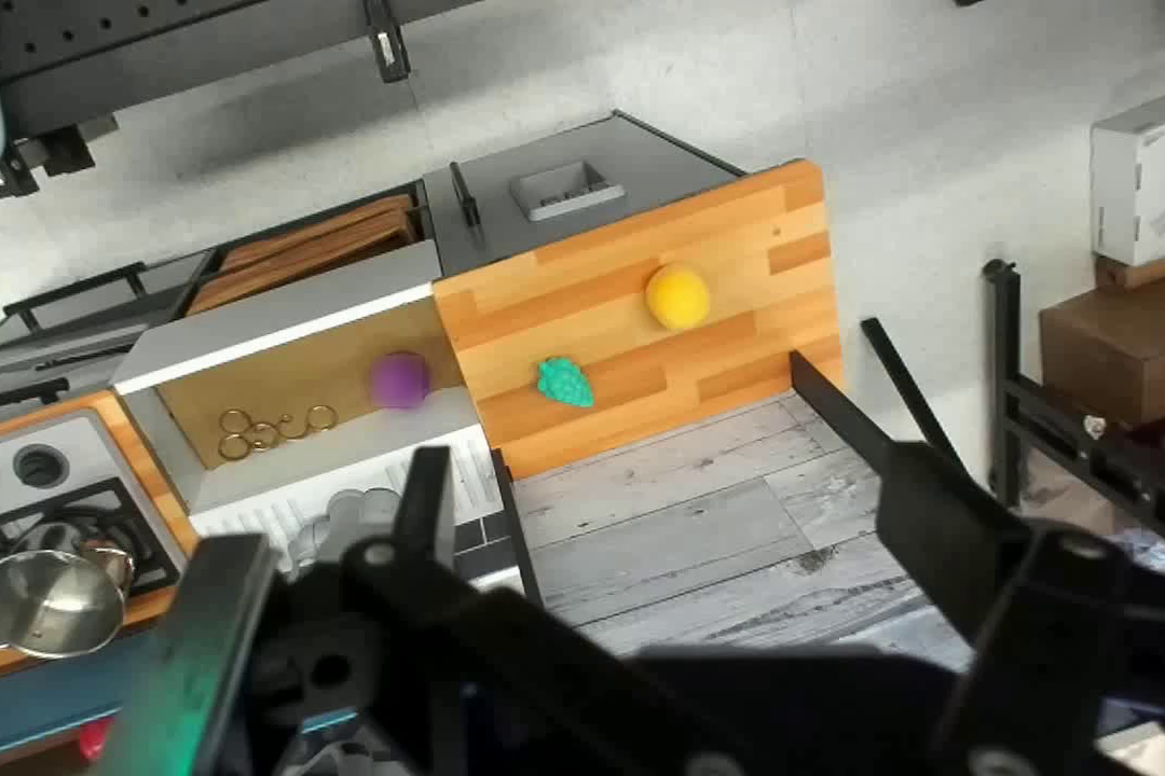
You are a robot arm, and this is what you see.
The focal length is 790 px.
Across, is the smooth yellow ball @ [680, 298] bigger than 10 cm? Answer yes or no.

No.

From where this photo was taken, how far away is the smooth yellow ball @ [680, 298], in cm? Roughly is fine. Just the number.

77

